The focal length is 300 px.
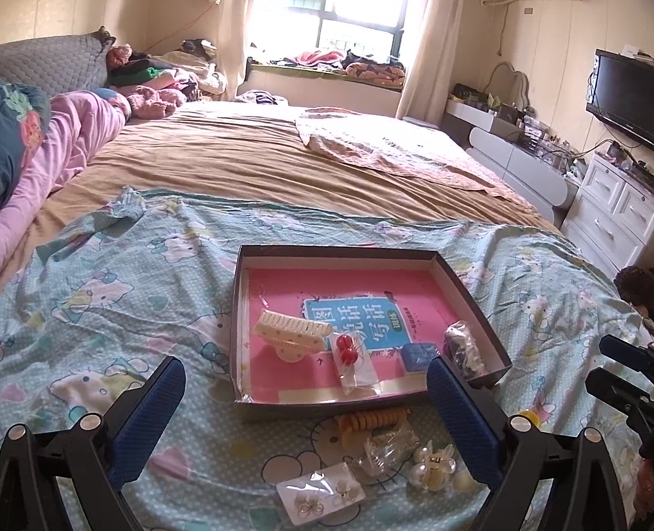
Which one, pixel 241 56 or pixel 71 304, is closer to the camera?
pixel 71 304

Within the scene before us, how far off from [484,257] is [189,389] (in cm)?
51.5

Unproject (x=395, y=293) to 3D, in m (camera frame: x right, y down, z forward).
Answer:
(0.095, 0.039, 0.411)

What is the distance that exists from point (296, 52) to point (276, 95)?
2.061ft

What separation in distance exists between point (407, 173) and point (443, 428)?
71.9 cm

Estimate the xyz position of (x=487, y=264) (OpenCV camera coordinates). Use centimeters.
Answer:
(30.2, -0.5, 50.7)

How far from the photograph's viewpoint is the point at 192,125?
1034 mm

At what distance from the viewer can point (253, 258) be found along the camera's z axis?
15.45 inches

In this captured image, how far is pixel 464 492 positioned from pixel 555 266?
0.60 metres

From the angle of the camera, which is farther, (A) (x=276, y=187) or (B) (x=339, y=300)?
(A) (x=276, y=187)

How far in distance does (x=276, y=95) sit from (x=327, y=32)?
1107 millimetres

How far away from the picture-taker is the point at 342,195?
65.4 centimetres

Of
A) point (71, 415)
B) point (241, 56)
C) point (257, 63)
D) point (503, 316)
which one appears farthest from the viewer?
point (257, 63)

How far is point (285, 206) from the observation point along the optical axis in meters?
0.56

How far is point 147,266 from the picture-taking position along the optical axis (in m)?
0.37

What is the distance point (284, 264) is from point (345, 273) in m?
0.09

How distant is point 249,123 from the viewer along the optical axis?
1104 mm

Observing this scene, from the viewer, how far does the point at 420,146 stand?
1200mm

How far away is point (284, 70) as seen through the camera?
2352mm

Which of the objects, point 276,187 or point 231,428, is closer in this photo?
point 231,428

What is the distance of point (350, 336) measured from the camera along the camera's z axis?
32.4 centimetres

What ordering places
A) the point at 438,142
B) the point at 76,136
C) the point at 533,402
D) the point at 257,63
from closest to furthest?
the point at 533,402
the point at 76,136
the point at 438,142
the point at 257,63

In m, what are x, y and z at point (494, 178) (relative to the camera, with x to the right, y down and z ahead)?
(0.676, -0.353, 1.043)
